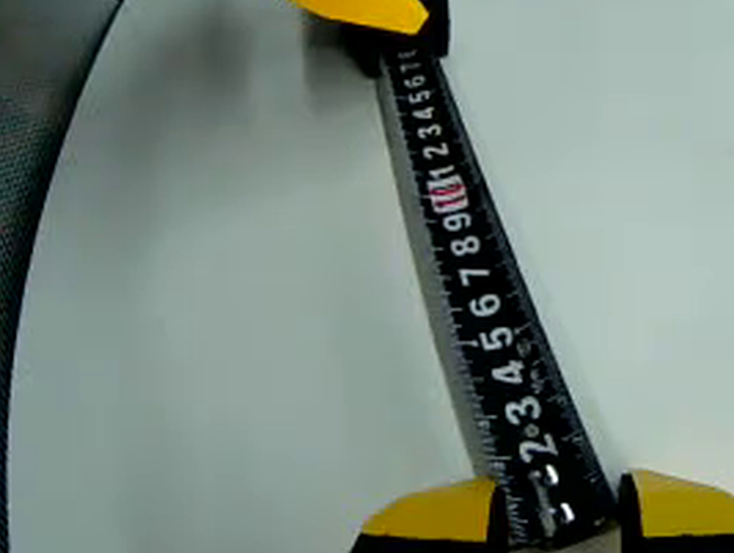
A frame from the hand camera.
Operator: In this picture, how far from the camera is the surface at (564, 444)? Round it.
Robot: It's roughly 12 centimetres from the lens.
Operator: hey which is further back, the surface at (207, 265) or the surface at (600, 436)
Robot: The surface at (207, 265).
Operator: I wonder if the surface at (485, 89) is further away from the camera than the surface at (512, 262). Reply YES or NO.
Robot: YES
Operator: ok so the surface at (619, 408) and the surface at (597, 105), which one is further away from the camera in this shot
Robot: The surface at (597, 105) is deeper.
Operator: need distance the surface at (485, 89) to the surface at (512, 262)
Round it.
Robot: Roughly 9 centimetres in a straight line.
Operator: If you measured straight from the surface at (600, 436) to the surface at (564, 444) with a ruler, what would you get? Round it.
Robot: That's roughly 2 centimetres.
